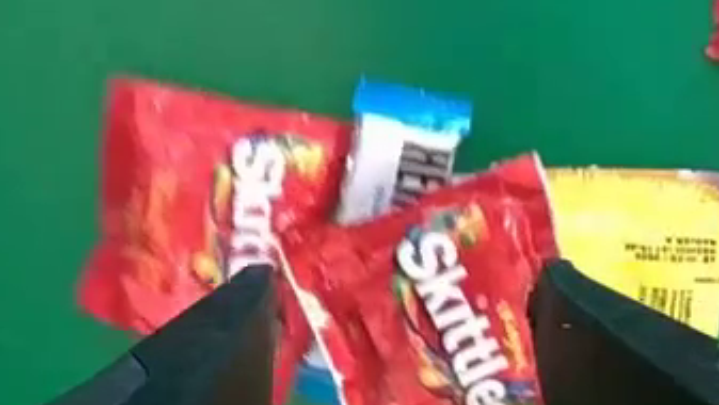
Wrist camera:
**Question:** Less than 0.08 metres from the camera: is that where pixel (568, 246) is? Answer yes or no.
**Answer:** no

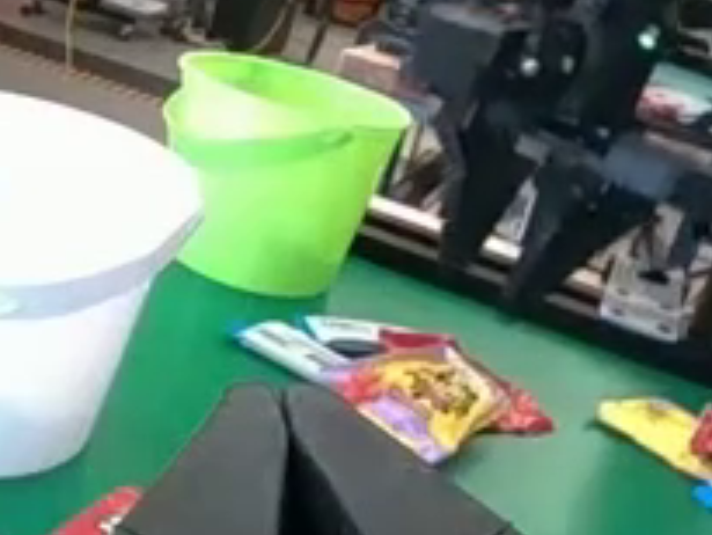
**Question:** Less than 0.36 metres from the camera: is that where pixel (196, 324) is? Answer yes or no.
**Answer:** no

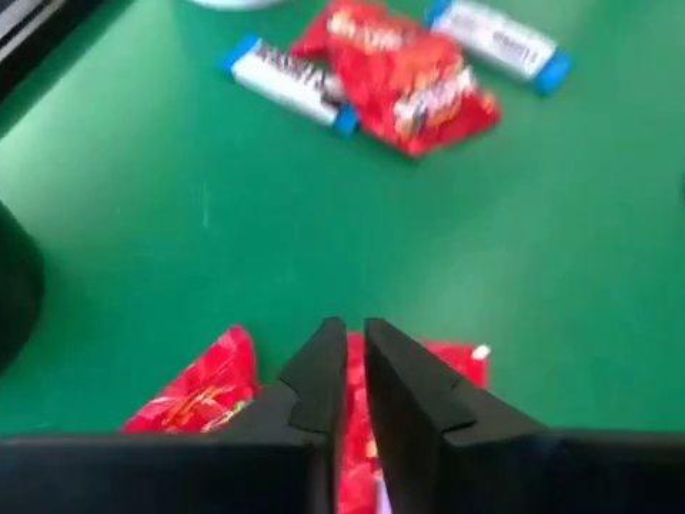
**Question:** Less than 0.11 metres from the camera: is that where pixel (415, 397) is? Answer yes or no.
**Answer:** yes

